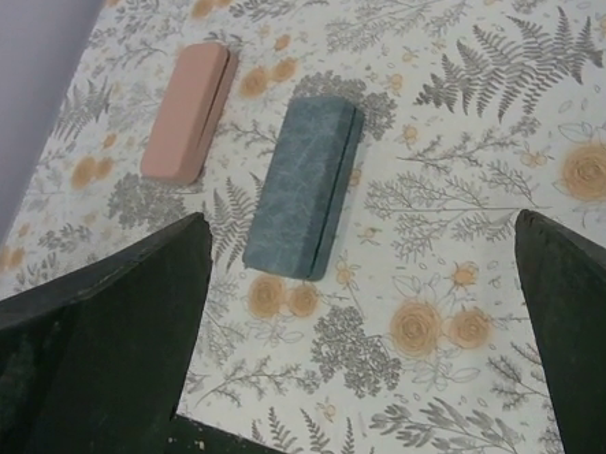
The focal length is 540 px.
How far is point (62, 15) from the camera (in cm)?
86.3
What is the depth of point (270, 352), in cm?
45.3
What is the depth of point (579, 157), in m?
0.389
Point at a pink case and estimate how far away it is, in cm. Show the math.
Pixel: (199, 88)
Edge pixels: (165, 181), (214, 42)
Size in the image = √((214 - 165)² + (181 - 42)²) = 147 px
True size ≈ 16.5 cm
Distance = focal length · true size / size in the image = 540 · 16.5 / 147 = 60.6 cm
